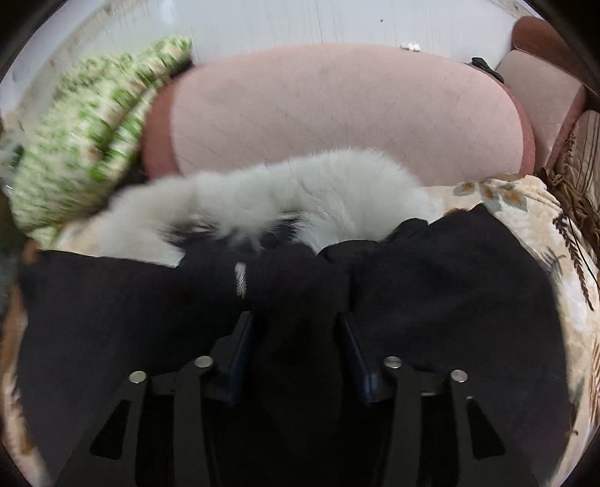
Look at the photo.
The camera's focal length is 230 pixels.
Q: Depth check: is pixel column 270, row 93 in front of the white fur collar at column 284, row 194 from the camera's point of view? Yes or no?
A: no
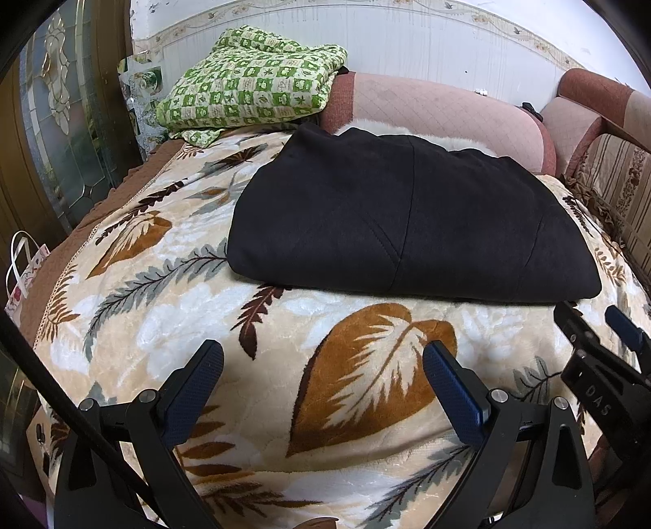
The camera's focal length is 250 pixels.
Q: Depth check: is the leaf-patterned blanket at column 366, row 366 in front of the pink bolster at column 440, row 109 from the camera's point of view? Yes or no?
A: yes
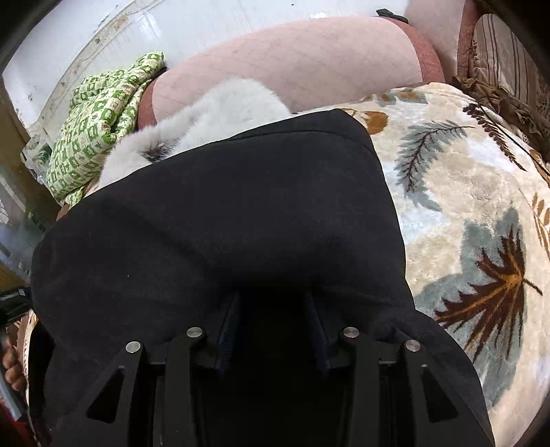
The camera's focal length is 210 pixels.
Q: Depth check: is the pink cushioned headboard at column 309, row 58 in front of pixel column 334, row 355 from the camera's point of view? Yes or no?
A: no
